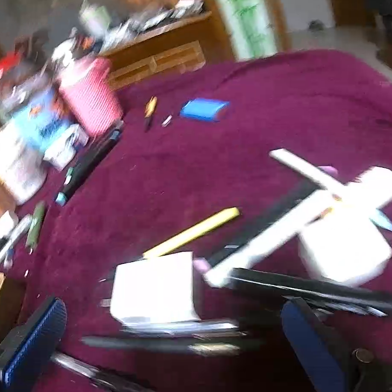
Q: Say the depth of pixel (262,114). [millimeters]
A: It's about 344 mm away.
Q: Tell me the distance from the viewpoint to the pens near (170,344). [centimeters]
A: Estimated at 15.3 cm.
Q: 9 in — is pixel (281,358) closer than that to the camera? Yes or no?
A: Yes.
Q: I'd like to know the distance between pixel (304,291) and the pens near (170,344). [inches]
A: That's roughly 3.7 in.
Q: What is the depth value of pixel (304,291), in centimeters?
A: Roughly 14.2 cm from the viewpoint.
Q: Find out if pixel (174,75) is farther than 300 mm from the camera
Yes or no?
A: Yes.
